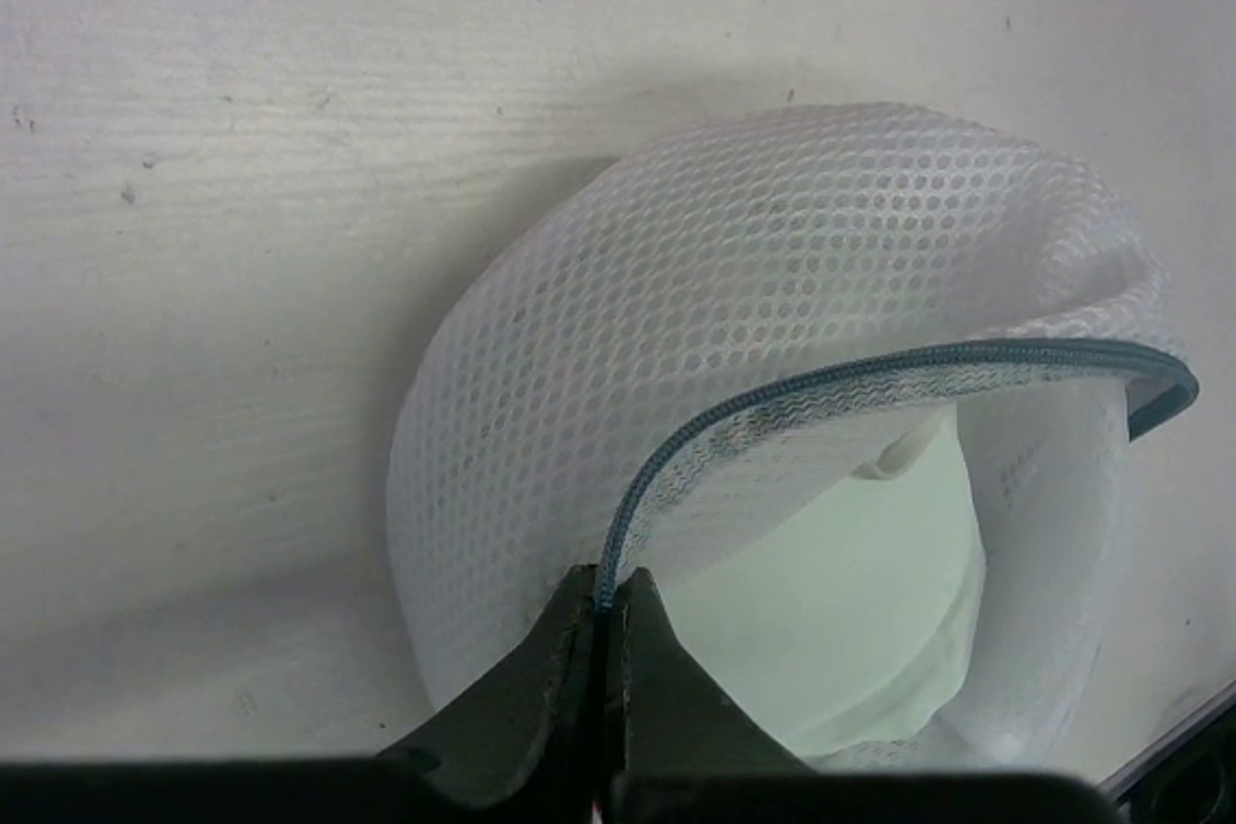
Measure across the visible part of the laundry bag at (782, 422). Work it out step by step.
Physical size: about 15.1 cm
Edges: (422, 364), (1126, 479)
Size in the image = sqrt((1126 - 422)^2 + (479 - 364)^2) = 713 px
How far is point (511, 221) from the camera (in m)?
0.19
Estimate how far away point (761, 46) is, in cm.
22.4
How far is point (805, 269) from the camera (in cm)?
14.9
